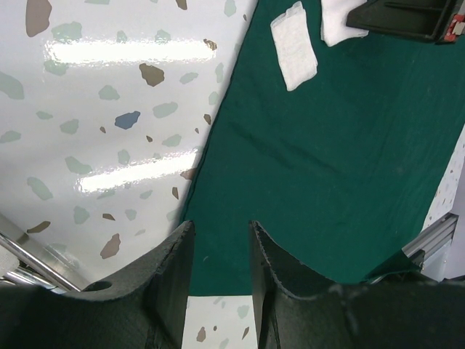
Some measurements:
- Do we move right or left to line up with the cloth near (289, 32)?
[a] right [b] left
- a
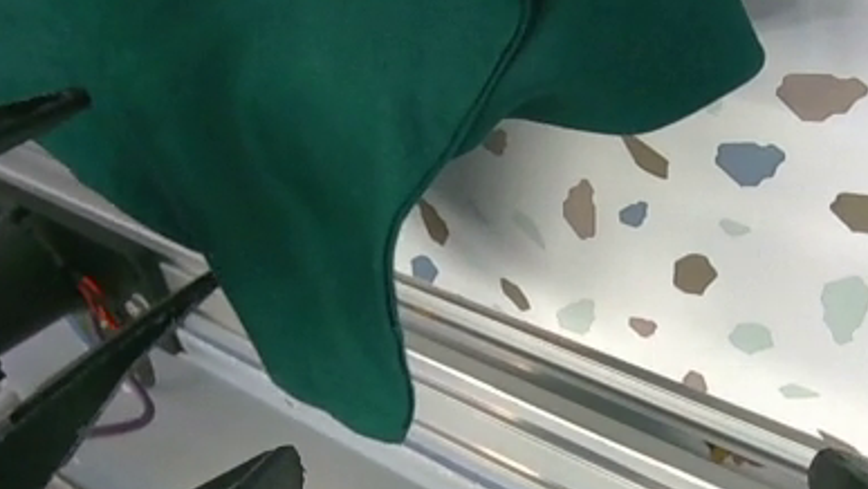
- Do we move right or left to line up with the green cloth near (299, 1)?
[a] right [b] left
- b
